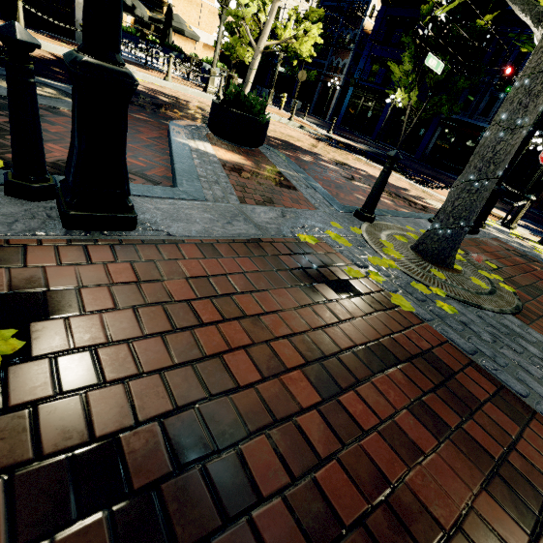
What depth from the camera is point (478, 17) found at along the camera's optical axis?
1875 cm

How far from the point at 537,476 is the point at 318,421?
42.0 inches

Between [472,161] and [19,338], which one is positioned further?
[472,161]

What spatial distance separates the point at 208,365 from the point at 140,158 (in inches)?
125

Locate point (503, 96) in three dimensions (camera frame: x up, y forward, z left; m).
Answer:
(12.16, 21.02, -16.18)

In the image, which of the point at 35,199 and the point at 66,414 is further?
the point at 35,199

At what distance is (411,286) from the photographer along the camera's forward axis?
8.69 feet

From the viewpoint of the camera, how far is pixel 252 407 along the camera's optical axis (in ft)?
3.99

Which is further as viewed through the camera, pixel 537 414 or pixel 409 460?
pixel 537 414

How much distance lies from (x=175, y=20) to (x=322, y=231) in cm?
1886

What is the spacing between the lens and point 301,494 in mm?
1002

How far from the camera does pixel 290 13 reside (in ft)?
89.8

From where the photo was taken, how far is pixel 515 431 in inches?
60.9

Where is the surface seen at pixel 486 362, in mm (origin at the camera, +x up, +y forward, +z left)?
(-597, 1972, -1411)

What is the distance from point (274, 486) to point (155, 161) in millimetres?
3716

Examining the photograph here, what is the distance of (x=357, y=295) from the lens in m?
2.26

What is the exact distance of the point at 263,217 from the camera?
9.61ft

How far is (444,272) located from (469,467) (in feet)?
7.56

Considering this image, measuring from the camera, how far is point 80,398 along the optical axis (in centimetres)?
106

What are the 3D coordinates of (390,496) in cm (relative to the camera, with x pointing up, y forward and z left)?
(-80, 108, -43)

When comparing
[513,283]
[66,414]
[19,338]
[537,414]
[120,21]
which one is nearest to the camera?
[66,414]

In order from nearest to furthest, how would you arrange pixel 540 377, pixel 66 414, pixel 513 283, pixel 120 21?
pixel 66 414 < pixel 120 21 < pixel 540 377 < pixel 513 283

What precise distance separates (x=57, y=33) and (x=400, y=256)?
16251 millimetres
